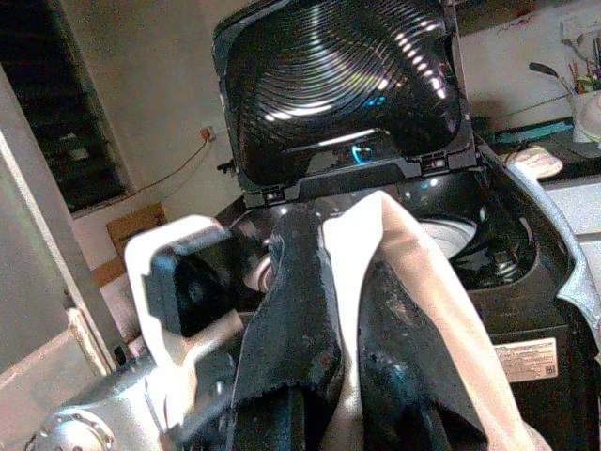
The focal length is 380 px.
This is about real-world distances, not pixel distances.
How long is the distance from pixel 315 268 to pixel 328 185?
746mm

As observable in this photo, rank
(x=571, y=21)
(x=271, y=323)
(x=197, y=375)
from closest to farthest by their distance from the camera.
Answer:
1. (x=271, y=323)
2. (x=197, y=375)
3. (x=571, y=21)

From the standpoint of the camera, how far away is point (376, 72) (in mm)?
694

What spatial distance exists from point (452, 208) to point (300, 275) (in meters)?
0.709

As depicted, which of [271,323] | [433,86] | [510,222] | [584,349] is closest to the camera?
[271,323]

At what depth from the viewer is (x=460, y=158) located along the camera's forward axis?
0.699 meters

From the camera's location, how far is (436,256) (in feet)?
0.303

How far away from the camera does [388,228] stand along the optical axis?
0.087m

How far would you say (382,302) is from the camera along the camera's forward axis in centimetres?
6.6

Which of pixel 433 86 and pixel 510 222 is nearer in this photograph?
pixel 510 222

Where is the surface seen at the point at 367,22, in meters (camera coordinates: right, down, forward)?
(0.124, -0.362, 0.683)

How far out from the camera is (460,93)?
2.200 ft

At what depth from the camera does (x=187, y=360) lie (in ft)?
0.539

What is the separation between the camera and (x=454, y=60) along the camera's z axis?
0.663 meters

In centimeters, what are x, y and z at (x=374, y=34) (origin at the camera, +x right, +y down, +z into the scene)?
(13.5, -33.9, 68.2)

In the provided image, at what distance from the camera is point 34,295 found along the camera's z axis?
531 millimetres

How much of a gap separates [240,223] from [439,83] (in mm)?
478

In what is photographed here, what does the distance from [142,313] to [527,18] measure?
56.46 inches

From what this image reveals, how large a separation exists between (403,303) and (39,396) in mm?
612

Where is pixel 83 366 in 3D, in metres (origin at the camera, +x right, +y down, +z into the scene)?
(-0.327, 0.219, 0.569)

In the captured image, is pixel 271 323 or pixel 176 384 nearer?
pixel 271 323

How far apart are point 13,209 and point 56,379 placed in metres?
0.246

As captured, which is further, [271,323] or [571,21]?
[571,21]
